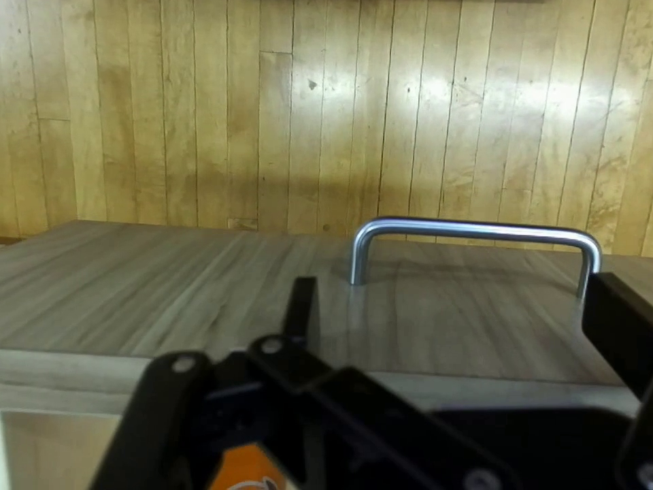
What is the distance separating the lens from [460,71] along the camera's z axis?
2.823 feet

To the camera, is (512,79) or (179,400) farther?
(512,79)

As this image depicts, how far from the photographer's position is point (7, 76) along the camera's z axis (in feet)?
3.026

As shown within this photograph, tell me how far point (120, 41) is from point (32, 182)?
0.310 m

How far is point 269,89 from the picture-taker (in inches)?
35.11

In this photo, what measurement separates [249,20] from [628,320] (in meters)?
0.868

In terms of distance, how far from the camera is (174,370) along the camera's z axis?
10.7cm

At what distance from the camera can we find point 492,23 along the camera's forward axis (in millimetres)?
839

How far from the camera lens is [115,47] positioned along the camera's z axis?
2.936 feet

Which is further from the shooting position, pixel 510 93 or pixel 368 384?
pixel 510 93

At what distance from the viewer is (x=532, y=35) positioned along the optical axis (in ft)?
2.750

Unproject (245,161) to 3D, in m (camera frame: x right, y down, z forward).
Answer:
(-0.146, -0.153, 0.924)

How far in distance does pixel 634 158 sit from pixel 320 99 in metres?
0.578

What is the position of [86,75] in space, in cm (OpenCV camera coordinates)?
(-42.2, -30.0, 91.0)

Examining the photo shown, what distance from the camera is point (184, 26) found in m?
0.877

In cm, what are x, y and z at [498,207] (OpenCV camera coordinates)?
(32.1, -6.9, 91.0)

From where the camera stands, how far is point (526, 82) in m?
0.856

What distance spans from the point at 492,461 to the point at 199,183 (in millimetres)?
917

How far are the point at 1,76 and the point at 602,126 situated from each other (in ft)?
3.521

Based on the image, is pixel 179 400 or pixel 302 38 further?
pixel 302 38

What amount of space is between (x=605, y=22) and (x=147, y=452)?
98.7 centimetres
